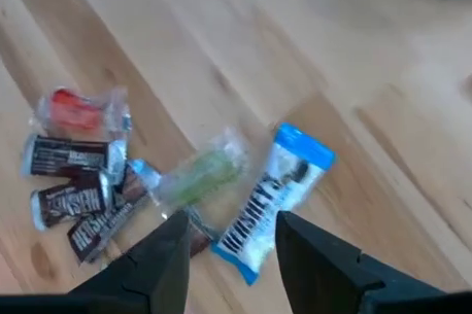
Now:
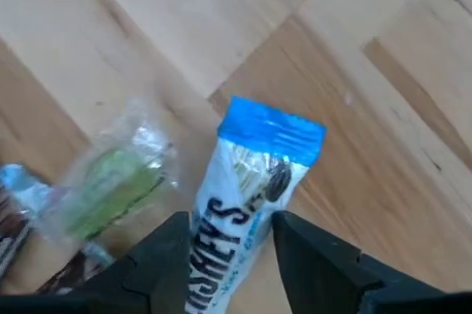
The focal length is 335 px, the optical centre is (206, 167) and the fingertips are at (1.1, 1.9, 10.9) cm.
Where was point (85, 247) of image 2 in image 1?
[185, 208]
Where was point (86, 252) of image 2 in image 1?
[186, 211]
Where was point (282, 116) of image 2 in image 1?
[310, 139]
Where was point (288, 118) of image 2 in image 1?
[312, 141]
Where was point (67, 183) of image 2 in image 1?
[175, 173]
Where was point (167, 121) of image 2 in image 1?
[244, 139]
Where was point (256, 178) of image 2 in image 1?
[289, 164]
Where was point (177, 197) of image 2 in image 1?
[245, 181]
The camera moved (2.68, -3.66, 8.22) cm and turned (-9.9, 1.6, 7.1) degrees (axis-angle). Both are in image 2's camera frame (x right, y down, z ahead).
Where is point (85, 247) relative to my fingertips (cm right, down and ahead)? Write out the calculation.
Same point in image 1: (185, 208)
Lens distortion: small
With the camera's turn undone = (185, 208) rotated by (9.9, -1.6, -7.1) degrees = (177, 153)
Parallax in y = 153 - 247 = -94 px
Pixels from centre = 153 - 167 = -14 px
Depth = (focal length · move down - pixels from centre · move ahead) / parallax = (335 · (-3.66) - (-14) · 8.22) / (-94) = (-1226.1 - (-115.08)) / (-94) = -1111.02 / (-94) = 11.8 cm
Right of the camera = (x - centre x) · depth / focal length = (85 - 206) · 11.8 / 335 = -4.3 cm
Down from the camera = (y - centre y) · depth / focal length = (247 - 167) · 11.8 / 335 = 2.8 cm
Offset = (right, down, depth) - fingertips = (-4.3, 2.8, 11.8) - (1.1, 1.9, 10.9) = (-5.4, 0.9, 0.9) cm
If I closed now, would that point be between the fingertips? no
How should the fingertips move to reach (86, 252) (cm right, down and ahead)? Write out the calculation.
Same point in image 1: (186, 211)
Lens distortion: small
With the camera's turn undone = (186, 211) rotated by (9.9, -1.6, -7.1) degrees = (179, 156)
Parallax in y = 156 - 252 = -96 px
Pixels from centre = 156 - 167 = -11 px
Depth = (focal length · move down - pixels from centre · move ahead) / parallax = (335 · (-3.66) - (-11) · 8.22) / (-96) = (-1226.1 - (-90.42)) / (-96) = -1135.68 / (-96) = 11.8 cm
Right of the camera = (x - centre x) · depth / focal length = (86 - 206) · 11.8 / 335 = -4.2 cm
Down from the camera = (y - centre y) · depth / focal length = (252 - 167) · 11.8 / 335 = 3.0 cm
Offset = (right, down, depth) - fingertips = (-4.2, 3.0, 11.8) - (1.1, 1.9, 10.9) = (-5.3, 1.1, 0.9) cm
If I closed now, would that point be between the fingertips? no
